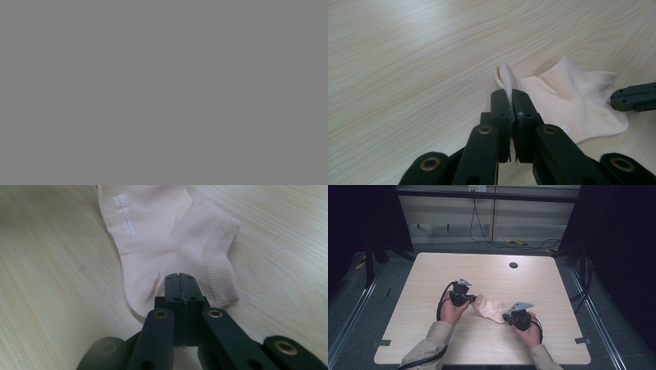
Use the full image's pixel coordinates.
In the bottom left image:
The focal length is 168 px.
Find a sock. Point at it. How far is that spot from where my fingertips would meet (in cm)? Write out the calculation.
Where the fingertips would meet: at (177, 290), depth ≈ 11.2 cm
Sock: at (155, 234), depth ≈ 13.3 cm
Ahead = object depth − fingertip depth = 13.3 − 11.2 = 2.1 cm
Right of the fingertips ≈ -1.6 cm
Down from the fingertips ≈ -4.3 cm
Straight-line distance = √(ahead² + right² + down²) = √(2.1² + (-1.6)² + (-4.3)²) = 5.0 cm
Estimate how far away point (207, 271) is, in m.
0.10
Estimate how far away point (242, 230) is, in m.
0.15
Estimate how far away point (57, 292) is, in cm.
12.3
